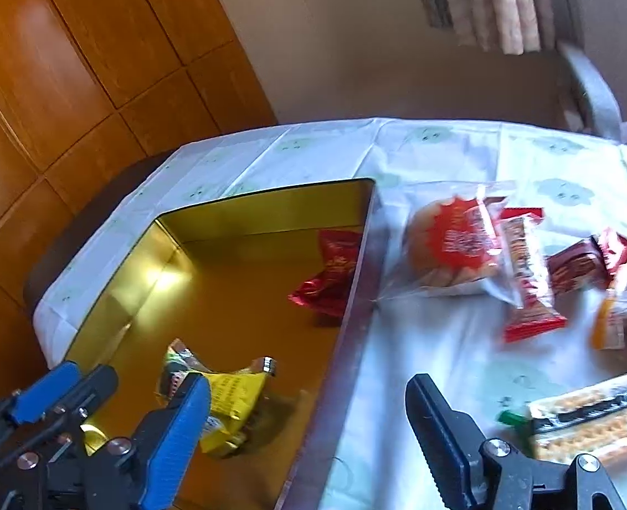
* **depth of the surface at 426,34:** 106.3 cm
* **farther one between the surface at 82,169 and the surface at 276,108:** the surface at 276,108
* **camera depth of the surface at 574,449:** 11.6 cm
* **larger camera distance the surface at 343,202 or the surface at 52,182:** the surface at 52,182
